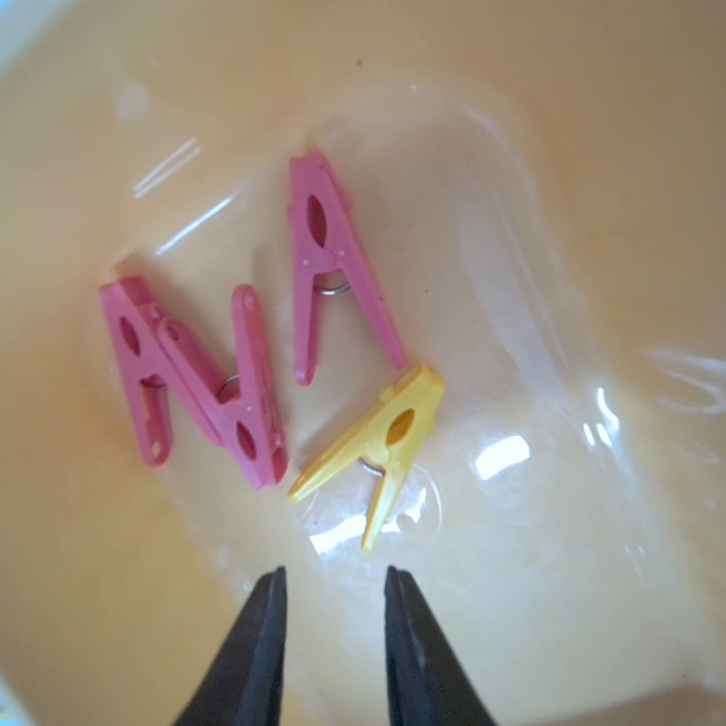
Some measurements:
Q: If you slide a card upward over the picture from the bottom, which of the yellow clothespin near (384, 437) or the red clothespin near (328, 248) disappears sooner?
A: the yellow clothespin
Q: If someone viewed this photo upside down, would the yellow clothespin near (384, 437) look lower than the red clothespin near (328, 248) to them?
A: no
